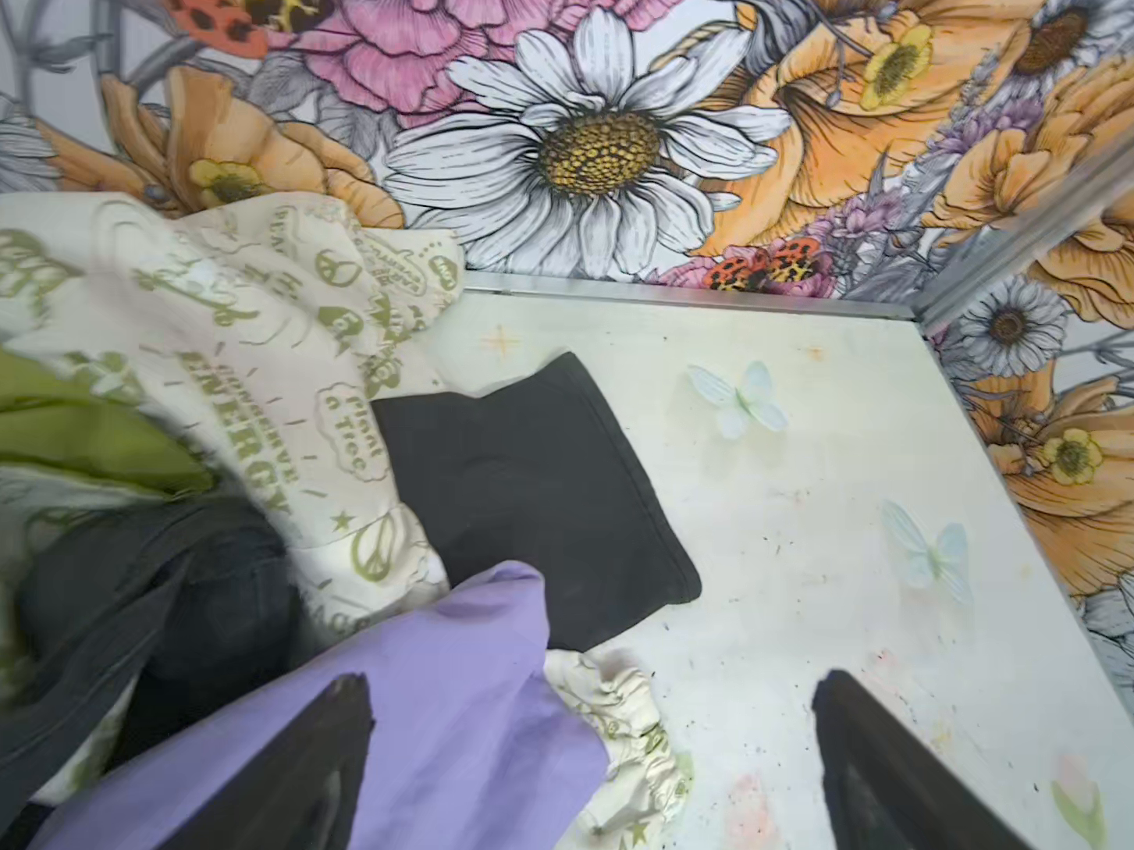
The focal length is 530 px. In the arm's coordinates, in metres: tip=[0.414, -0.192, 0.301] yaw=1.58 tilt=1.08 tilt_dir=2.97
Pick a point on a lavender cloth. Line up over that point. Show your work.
Lavender cloth: pixel (485, 766)
Going straight down, the gripper lands at: (455, 756)
Error right in the picture ≈ 0.017 m
Error up in the picture ≈ -0.004 m
Picture right, in the arm's axes = (cos(yaw), sin(yaw)) = (cos(1.58), sin(1.58)) = (-0.009, 1.000)
Picture up, in the arm's axes = (-sin(yaw), cos(yaw)) = (-1.000, -0.009)
Move = error right × picture right + error up × picture up = 0.017 × (-0.009, 1.000) + (-0.004) × (-1.000, -0.009) = (0.004, 0.017) m
New position = tip + move = (0.414, -0.192) + (0.004, 0.017) = (0.418, -0.175) m
Distance to move = √(0.004² + 0.017²) = 0.017 m
Lined up before moving (within 0.02 m)? 0.017 < 0.02, so yes
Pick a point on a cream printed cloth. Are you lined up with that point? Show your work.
Cream printed cloth: pixel (236, 318)
Going straight down, the gripper lands at: (455, 756)
Error right in the picture ≈ -0.129 m
Error up in the picture ≈ 0.157 m
Picture right, in the arm's axes = (cos(yaw), sin(yaw)) = (cos(1.58), sin(1.58)) = (-0.009, 1.000)
Picture up, in the arm's axes = (-sin(yaw), cos(yaw)) = (-1.000, -0.009)
Move = error right × picture right + error up × picture up = -0.129 × (-0.009, 1.000) + 0.157 × (-1.000, -0.009) = (-0.156, -0.130) m
New position = tip + move = (0.414, -0.192) + (-0.156, -0.130) = (0.258, -0.322) m
Distance to move = √((-0.156)² + (-0.130)²) = 0.203 m
Lined up (within 0.02 m)? 0.203 ≥ 0.02, so no
